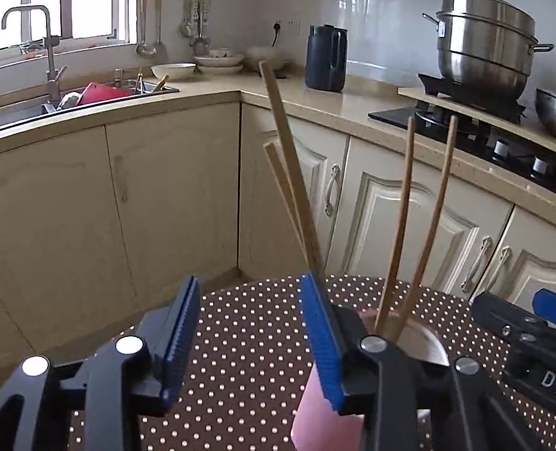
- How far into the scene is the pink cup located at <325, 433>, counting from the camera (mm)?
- 166 mm
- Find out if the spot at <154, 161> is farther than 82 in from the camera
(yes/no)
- no
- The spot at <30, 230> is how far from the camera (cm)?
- 66.0 cm
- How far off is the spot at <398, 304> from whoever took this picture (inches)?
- 13.9 in
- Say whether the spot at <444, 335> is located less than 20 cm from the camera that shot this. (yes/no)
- no
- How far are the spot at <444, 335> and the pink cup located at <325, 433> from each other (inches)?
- 8.5 in
